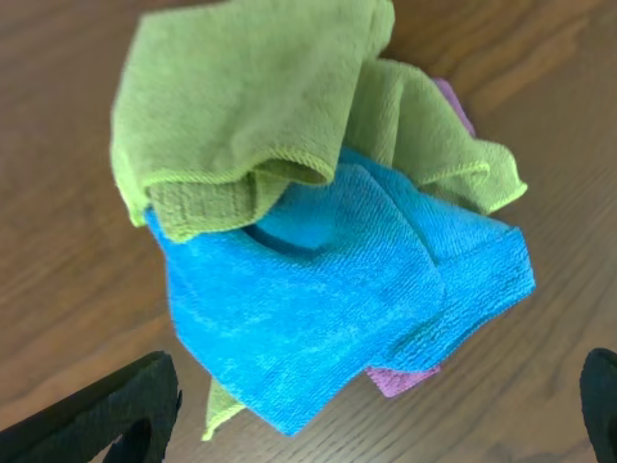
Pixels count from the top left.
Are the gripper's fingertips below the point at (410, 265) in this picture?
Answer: yes
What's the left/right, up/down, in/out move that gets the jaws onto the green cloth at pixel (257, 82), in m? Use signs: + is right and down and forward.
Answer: [-0.056, -0.052, 0.139]
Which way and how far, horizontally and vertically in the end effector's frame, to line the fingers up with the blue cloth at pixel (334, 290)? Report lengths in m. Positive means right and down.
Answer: [-0.019, 0.037]
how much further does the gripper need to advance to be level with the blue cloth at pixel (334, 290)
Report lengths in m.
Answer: 0.097
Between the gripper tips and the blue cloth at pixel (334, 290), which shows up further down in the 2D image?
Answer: the gripper tips
